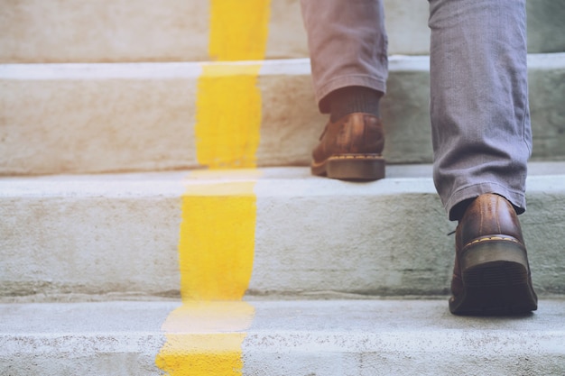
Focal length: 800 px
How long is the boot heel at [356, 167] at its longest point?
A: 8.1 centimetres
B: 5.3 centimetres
A
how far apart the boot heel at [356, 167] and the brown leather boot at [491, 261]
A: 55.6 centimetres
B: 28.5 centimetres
B
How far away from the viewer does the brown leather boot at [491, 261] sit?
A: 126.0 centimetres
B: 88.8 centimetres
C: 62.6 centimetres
B
